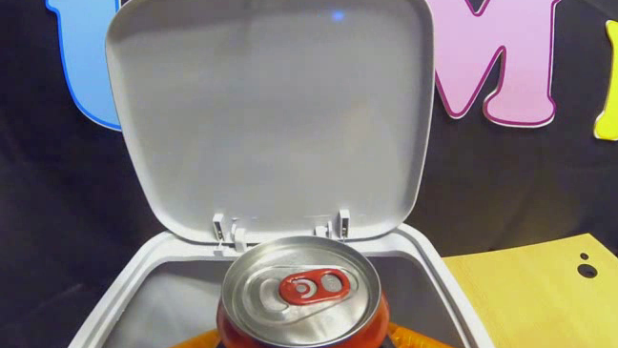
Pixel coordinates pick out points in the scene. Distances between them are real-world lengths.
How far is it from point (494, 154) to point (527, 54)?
19.4cm

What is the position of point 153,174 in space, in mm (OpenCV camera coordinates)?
(-109, -1, 194)

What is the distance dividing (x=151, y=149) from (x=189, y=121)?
0.036 metres

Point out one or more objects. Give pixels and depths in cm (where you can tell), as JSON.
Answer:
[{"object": "lid", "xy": [273, 100], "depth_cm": 17.6}, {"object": "bin", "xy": [114, 312], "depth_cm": 13.9}, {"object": "can", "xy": [301, 330], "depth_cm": 8.7}, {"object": "desk", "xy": [564, 312]}]

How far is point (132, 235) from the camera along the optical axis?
502mm

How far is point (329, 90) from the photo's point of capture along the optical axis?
0.572ft

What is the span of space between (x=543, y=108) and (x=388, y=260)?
412mm

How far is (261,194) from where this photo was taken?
0.699 ft

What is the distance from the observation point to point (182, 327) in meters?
0.218

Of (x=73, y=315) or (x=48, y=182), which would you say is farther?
(x=73, y=315)

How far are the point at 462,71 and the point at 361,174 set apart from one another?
10.95 inches

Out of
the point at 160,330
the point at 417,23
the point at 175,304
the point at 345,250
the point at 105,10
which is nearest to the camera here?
the point at 345,250

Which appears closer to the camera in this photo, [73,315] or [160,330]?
[160,330]

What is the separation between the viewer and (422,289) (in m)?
0.181

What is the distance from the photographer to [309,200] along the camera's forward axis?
0.218 m

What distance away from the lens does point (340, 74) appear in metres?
0.169

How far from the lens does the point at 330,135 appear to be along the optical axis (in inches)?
7.51

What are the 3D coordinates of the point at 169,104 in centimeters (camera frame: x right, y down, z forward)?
(-8.6, -5.0, 17.1)
